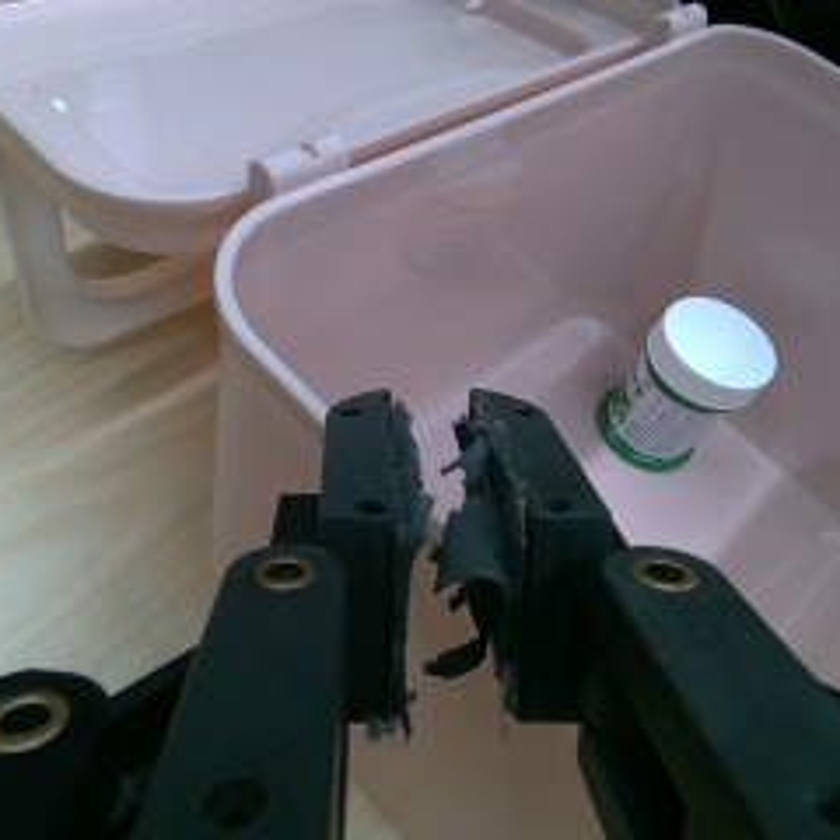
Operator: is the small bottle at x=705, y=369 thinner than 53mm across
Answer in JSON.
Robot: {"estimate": true}
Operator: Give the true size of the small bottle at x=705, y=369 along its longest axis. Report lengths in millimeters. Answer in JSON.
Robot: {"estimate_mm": 66}
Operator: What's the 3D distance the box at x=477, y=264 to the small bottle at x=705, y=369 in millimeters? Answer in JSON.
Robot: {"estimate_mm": 83}
